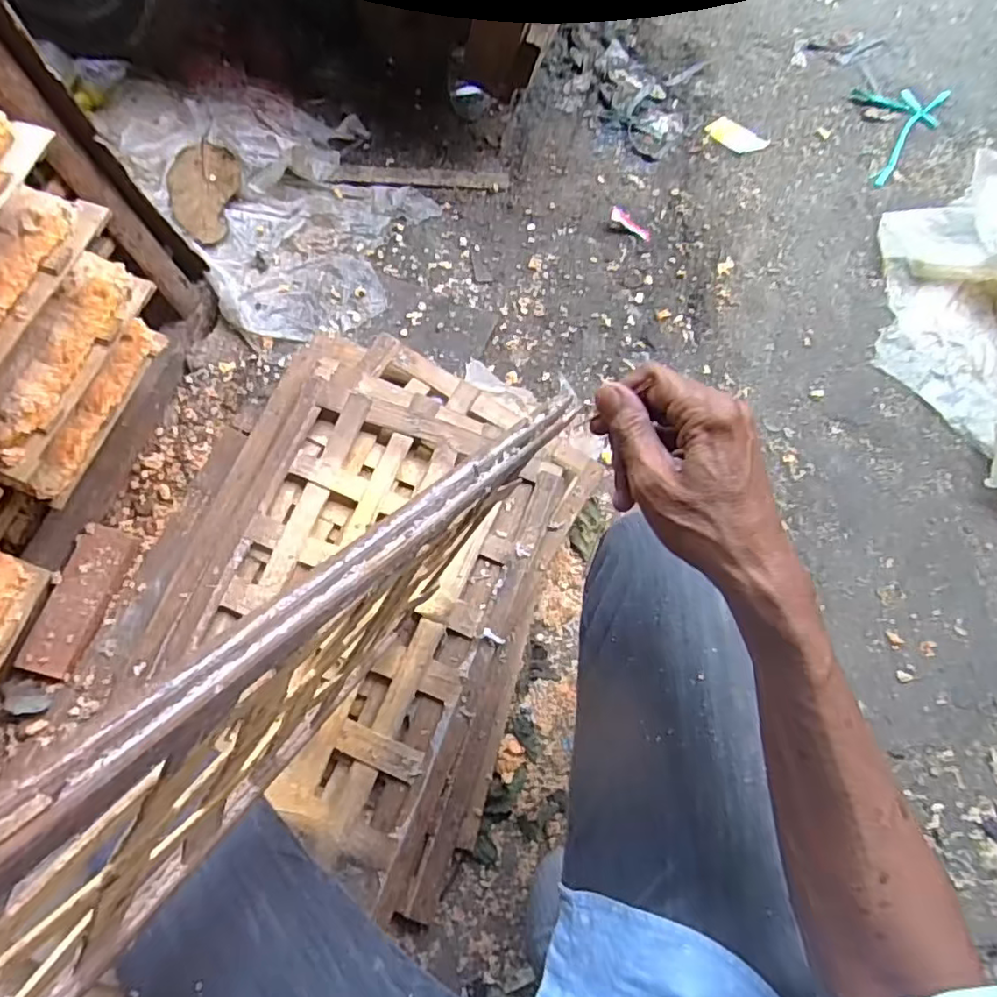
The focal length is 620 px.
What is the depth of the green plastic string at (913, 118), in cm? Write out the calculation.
Edge pixels: (849, 96), (951, 95)
True span ≈ 17.3 cm
Span in the image = √((951 − 849)² + (96 − 95)²) = 102 px
Distance from the camera = focal length × true span ÷ span in the image = 620 × 17.3 ÷ 102 = 105.2 cm
